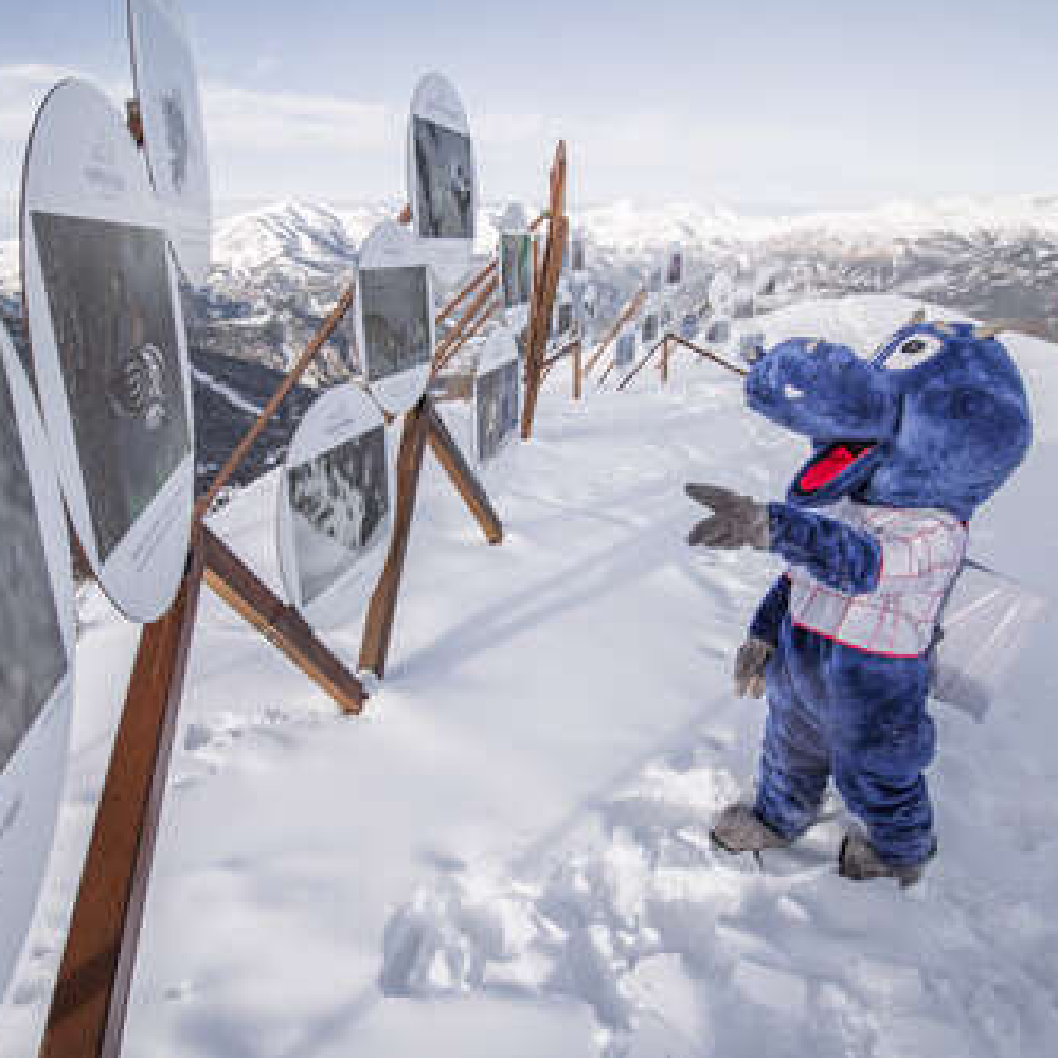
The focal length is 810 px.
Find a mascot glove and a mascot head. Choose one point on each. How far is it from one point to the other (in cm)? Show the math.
Mascot glove: pixel (729, 519), depth ≈ 229.5 cm
Mascot head: pixel (900, 417), depth ≈ 246.6 cm
Gap across the image ≈ 64.8 cm
Depth gap = 246.6 - 229.5 = 17.1 cm
Distance = sqrt(gap across the image^2 + depth gap^2) = sqrt(64.8^2 + 17.1^2) = 67.0 cm
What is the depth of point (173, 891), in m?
2.616
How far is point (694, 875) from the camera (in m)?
2.753
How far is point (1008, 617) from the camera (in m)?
2.877
